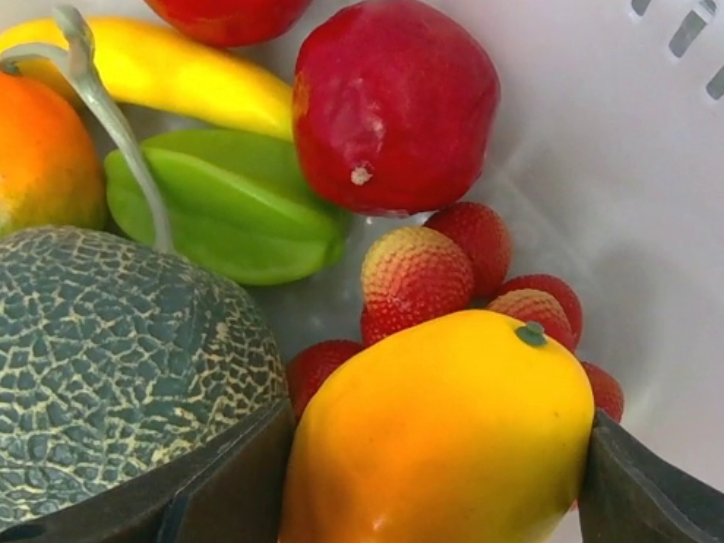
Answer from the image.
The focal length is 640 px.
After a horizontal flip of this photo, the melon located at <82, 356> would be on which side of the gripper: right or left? right
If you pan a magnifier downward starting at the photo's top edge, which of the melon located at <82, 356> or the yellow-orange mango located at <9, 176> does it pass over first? the yellow-orange mango
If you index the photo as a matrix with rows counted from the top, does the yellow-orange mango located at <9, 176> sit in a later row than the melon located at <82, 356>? no
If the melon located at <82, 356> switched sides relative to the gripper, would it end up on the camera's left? no
